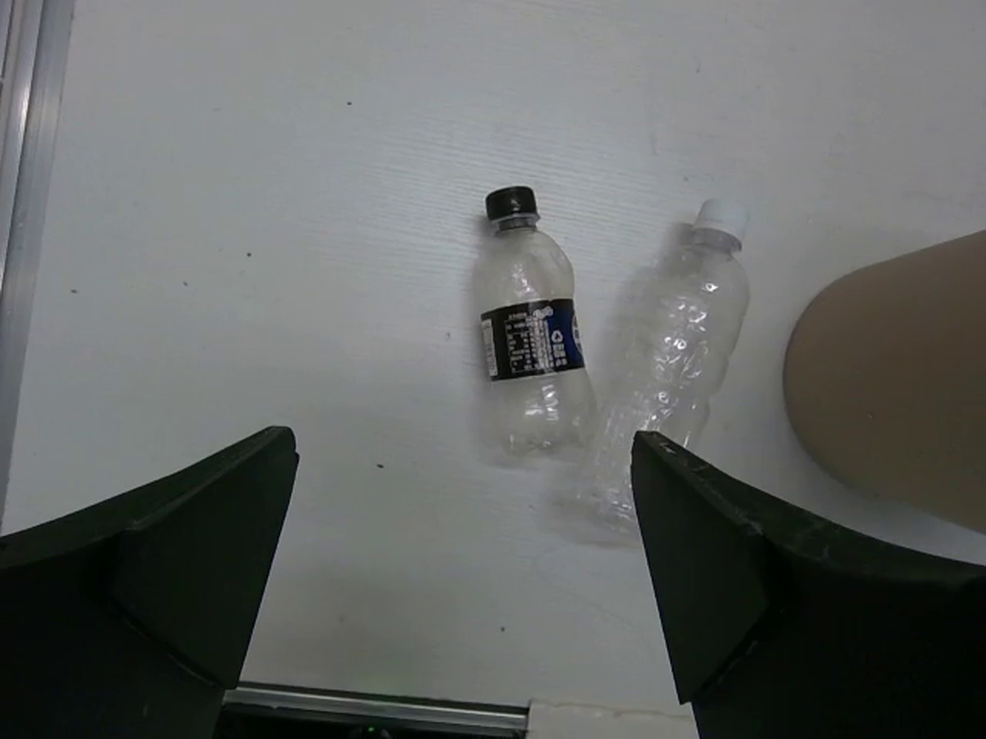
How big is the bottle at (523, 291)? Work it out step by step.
Physical size ≈ 15.3 cm
Edges: (506, 188), (549, 448)
Size in pixels = √((549 - 506)² + (448 - 188)²) = 264 px
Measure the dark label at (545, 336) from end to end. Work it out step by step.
Physical size ≈ 5.4 cm
Edges: (486, 347), (579, 331)
Size in pixels = √((579 - 486)² + (347 - 331)²) = 94 px
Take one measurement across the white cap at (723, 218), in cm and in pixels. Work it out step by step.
Physical size ≈ 2.8 cm
Edges: (699, 211), (745, 224)
Size in pixels = √((745 - 699)² + (224 - 211)²) = 48 px
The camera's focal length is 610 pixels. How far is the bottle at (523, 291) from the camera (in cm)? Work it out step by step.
Distance from the camera = focal length · physical size / size in pixels = 610 · 15.3 / 264 = 35.4 cm
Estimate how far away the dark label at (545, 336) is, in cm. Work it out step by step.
Distance from the camera = focal length · physical size / size in pixels = 610 · 5.4 / 94 = 35.0 cm
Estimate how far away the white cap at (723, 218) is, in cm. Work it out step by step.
Distance from the camera = focal length · physical size / size in pixels = 610 · 2.8 / 48 = 35.6 cm
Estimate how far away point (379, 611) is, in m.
0.390
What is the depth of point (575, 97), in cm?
39.4
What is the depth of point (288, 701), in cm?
38.4
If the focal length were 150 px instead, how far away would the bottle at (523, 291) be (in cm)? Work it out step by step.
Distance from the camera = focal length · physical size / size in pixels = 150 · 15.3 / 264 = 8.7 cm
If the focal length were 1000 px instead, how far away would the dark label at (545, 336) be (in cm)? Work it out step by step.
Distance from the camera = focal length · physical size / size in pixels = 1000 · 5.4 / 94 = 57.4 cm
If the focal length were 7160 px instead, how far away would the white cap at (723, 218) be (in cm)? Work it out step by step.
Distance from the camera = focal length · physical size / size in pixels = 7160 · 2.8 / 48 = 417.7 cm
